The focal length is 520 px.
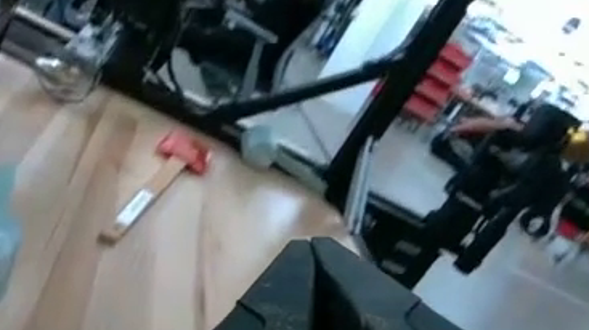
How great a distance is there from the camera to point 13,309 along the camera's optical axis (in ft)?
0.944

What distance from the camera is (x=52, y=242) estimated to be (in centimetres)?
35.6

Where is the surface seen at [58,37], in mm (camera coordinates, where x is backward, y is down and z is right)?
(-728, -184, -341)

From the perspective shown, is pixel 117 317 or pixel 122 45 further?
pixel 122 45

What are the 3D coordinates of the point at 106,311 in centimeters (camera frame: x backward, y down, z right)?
(-32.9, 9.5, -12.2)

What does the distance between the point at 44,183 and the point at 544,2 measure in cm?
341.7

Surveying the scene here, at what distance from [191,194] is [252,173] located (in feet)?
0.552

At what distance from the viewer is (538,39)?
324.8 centimetres

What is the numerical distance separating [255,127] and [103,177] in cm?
30.0

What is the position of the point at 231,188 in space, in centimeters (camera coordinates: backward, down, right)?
(-61.9, 2.8, -7.6)

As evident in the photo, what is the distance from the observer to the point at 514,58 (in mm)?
3284

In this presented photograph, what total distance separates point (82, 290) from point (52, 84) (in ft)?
1.115

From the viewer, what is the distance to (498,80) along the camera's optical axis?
10.745 ft

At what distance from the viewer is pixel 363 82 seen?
73.6 centimetres

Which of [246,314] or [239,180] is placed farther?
[239,180]

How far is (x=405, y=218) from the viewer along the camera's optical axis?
87.8 centimetres

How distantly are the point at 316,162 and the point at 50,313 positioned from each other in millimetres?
553

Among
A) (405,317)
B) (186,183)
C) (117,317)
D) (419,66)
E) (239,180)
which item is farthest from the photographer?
(419,66)

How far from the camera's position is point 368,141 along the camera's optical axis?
791mm

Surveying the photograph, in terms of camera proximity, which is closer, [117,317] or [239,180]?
[117,317]

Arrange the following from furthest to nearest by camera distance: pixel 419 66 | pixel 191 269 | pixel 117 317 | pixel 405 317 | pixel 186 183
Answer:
pixel 419 66 > pixel 186 183 > pixel 191 269 > pixel 117 317 > pixel 405 317

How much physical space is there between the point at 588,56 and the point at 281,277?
11.849 feet

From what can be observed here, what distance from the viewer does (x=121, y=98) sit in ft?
2.218
